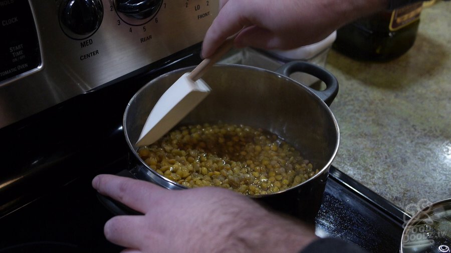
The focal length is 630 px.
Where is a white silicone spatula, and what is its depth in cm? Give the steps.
Pixel: (179, 99)
Edges: (139, 145), (232, 37)
Size in the image = √((232 − 139)² + (145 − 37)²) = 143 px
Actual size ≈ 13.7 cm
Distance from the camera = focal length × actual size ÷ size in the image = 630 × 13.7 ÷ 143 = 60.4 cm
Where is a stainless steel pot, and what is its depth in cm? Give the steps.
Pixel: (260, 112)
Edges: (129, 102), (338, 135)
Size in the image = √((338 − 129)² + (135 − 102)²) = 212 px
Actual size ≈ 22.5 cm
Distance from the camera = focal length × actual size ÷ size in the image = 630 × 22.5 ÷ 212 = 66.9 cm
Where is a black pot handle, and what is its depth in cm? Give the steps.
Pixel: (316, 73)
Edges: (287, 62), (337, 92)
Size in the image = √((337 − 287)² + (92 − 62)²) = 58 px
Actual size ≈ 6.2 cm
Distance from the camera = focal length × actual size ÷ size in the image = 630 × 6.2 ÷ 58 = 67.3 cm
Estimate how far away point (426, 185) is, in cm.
66.7
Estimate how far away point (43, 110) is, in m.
0.560
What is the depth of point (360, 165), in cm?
69.2
